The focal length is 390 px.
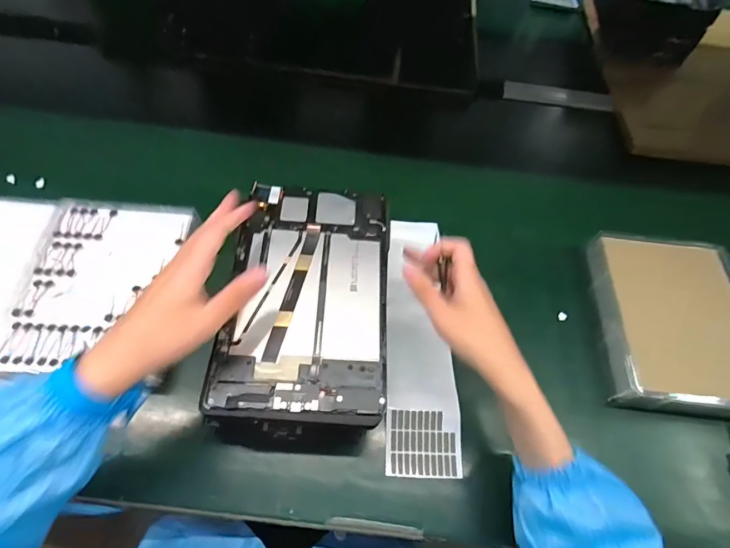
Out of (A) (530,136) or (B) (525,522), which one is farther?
(A) (530,136)

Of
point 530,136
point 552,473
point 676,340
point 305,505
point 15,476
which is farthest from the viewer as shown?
point 530,136

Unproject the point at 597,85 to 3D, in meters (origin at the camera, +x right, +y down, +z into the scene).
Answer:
(0.453, -0.367, 0.765)

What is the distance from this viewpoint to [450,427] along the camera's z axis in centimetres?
42.4

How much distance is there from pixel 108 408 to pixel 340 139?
2.252ft

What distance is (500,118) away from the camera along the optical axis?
0.904m

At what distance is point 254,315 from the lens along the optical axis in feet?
1.196

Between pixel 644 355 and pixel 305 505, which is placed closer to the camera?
pixel 305 505

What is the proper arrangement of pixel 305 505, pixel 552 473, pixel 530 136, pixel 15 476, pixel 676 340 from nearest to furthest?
pixel 15 476, pixel 552 473, pixel 305 505, pixel 676 340, pixel 530 136

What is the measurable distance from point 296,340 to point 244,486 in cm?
17.1

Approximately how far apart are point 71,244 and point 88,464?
0.286 metres

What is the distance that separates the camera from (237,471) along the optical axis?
1.337ft

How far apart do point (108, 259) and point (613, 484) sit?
55.2cm

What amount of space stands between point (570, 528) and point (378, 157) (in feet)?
1.763

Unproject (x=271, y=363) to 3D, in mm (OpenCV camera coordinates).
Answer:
(-82, 79, 346)

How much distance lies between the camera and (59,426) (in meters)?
0.262

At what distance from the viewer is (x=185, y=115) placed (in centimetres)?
84.3

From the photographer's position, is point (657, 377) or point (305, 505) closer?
point (305, 505)

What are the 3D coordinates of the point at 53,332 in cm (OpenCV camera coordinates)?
(-32.8, 6.2, 41.3)

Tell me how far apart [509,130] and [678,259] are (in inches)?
18.63

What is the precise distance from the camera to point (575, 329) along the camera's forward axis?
496 mm

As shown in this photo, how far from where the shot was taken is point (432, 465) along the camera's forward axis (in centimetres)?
41.0

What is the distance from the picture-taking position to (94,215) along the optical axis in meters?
0.487
